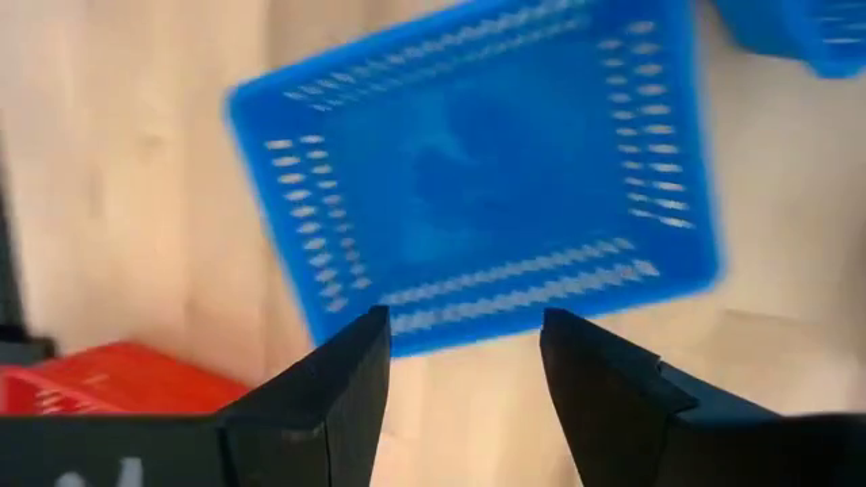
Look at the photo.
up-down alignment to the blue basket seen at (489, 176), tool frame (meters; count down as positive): -0.015
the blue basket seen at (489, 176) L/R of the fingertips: right
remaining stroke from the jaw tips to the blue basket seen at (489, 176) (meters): 0.102
